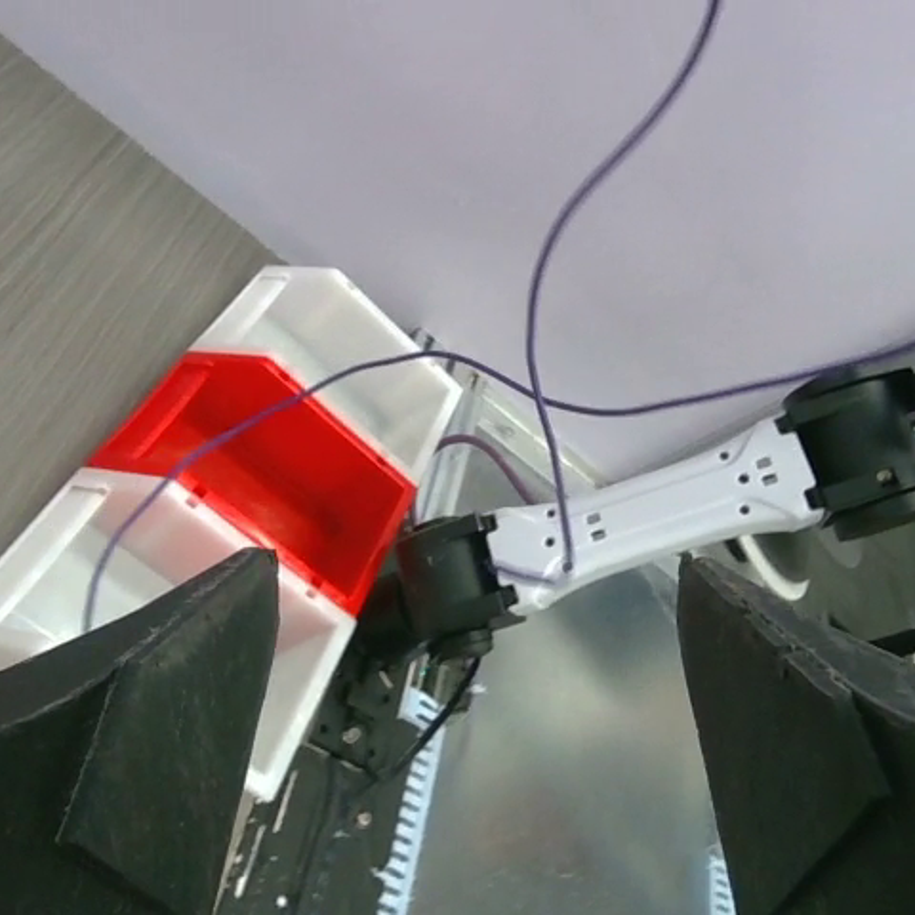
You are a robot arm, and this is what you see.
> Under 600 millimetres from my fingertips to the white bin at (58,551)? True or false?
True.
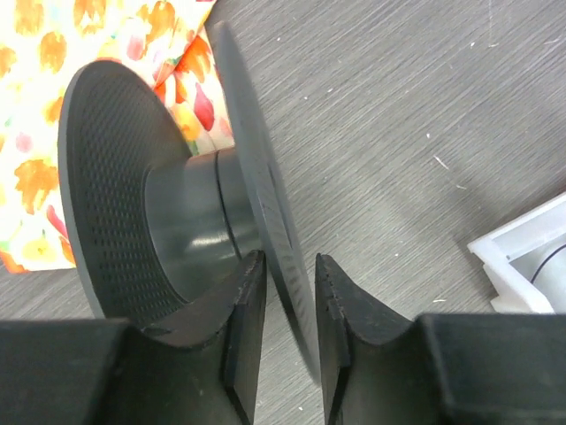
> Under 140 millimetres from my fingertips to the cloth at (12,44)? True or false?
False.
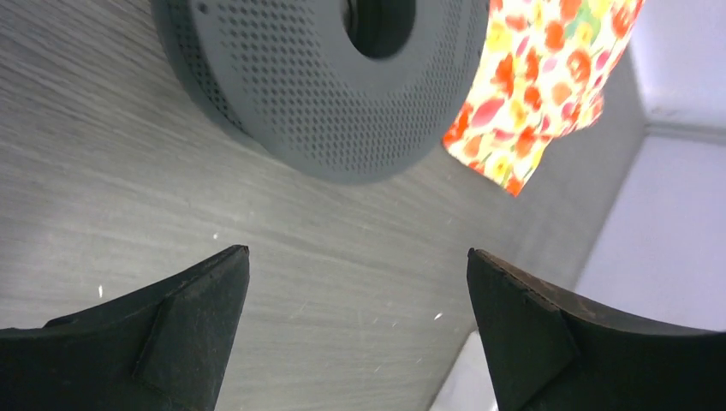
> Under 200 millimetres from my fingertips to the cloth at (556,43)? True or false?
False.
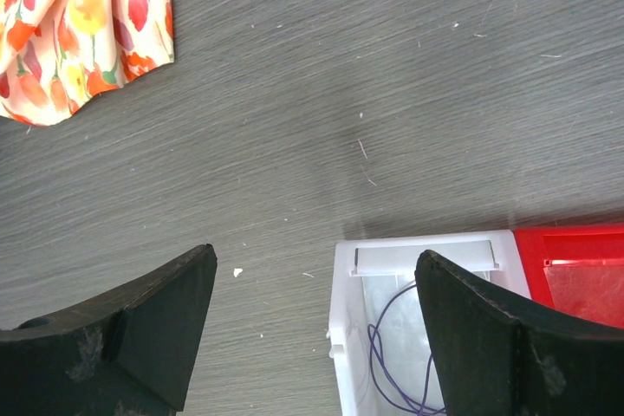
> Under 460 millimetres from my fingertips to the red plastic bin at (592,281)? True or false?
True.
